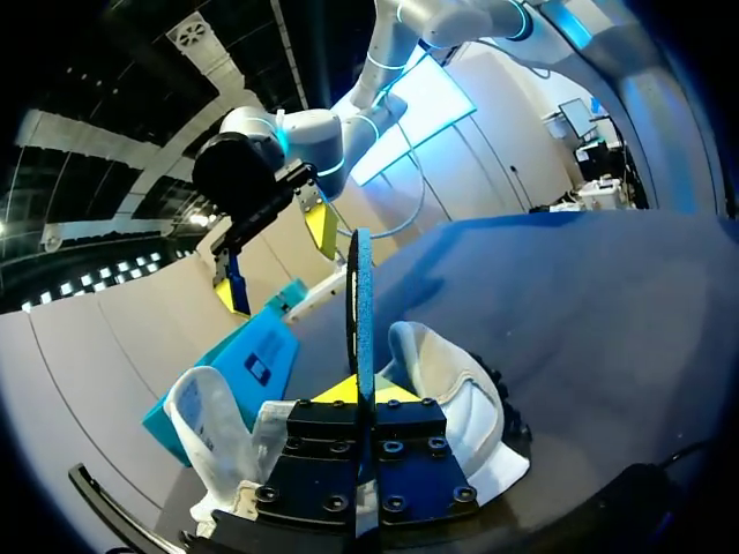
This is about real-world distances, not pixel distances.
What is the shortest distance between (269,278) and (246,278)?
0.921 feet

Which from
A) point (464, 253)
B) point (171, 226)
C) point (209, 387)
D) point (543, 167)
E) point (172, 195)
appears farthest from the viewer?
point (171, 226)

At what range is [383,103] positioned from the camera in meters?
0.52

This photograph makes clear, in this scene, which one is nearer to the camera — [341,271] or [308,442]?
[308,442]

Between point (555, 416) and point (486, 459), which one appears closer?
point (486, 459)

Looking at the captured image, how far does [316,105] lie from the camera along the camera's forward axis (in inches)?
168.29

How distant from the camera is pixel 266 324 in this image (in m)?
0.54

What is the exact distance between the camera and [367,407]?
88mm

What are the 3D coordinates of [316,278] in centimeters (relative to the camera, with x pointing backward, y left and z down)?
(-223.8, 46.8, -3.9)

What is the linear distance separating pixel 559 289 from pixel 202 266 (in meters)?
2.96

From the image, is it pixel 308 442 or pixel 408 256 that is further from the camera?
pixel 408 256

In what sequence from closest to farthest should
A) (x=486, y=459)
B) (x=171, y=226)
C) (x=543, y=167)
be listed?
(x=486, y=459)
(x=543, y=167)
(x=171, y=226)

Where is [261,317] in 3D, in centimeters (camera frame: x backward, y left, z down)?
(-54.1, 25.3, 8.4)

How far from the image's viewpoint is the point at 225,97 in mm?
2987

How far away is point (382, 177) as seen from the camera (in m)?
1.91

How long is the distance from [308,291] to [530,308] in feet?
6.29

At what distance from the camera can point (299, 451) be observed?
64mm

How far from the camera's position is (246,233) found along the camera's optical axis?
22.4cm

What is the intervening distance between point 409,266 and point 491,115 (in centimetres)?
219.9

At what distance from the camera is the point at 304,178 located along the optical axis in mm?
205

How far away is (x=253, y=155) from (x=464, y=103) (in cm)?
155.3

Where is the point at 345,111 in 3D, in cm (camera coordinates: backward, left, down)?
(-143.2, 15.4, -122.8)

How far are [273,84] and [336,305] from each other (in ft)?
16.61
